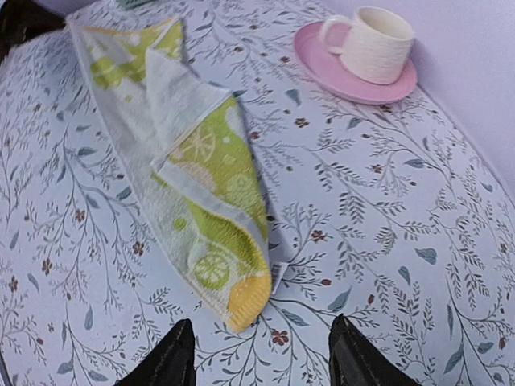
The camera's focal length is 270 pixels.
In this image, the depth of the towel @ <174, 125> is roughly 320 mm.
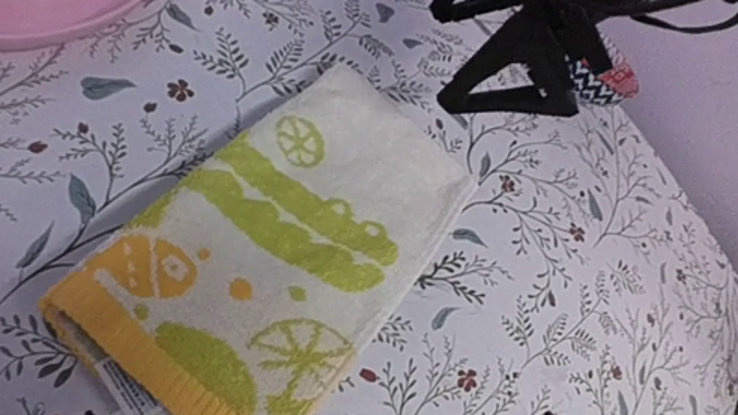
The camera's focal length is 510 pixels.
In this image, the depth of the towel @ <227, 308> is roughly 221 mm.
